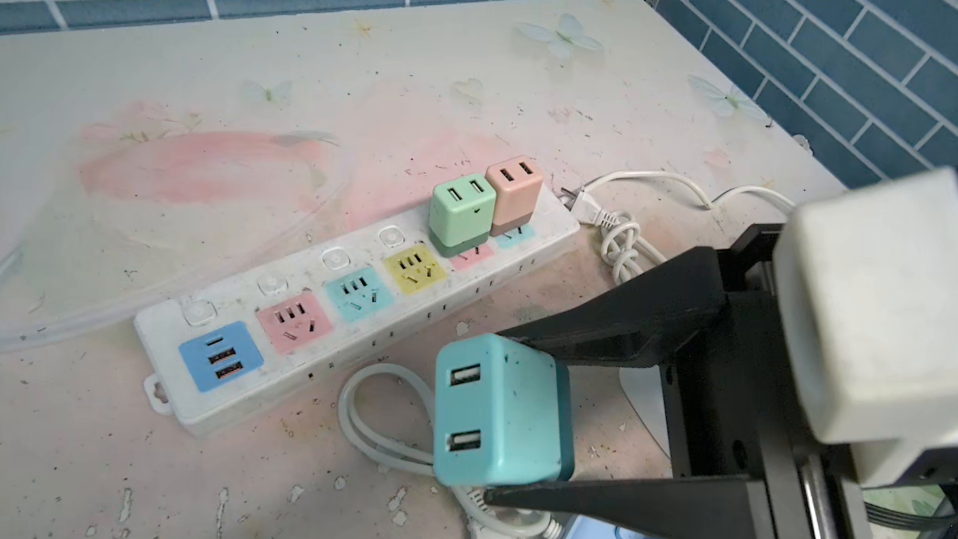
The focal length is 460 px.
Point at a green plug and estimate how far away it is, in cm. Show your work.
Location: (461, 209)
Edge pixels: (428, 225), (494, 204)
Apparent span = sqrt((494 - 428)^2 + (225 - 204)^2) = 69 px
Physical span ≈ 4.8 cm
Distance = focal length * physical span / apparent span = 460 * 4.8 / 69 = 32.0 cm
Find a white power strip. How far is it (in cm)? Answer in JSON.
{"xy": [316, 312], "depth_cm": 29.1}
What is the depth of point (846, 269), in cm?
6.8
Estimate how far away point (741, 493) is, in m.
0.117
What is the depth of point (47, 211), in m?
0.316
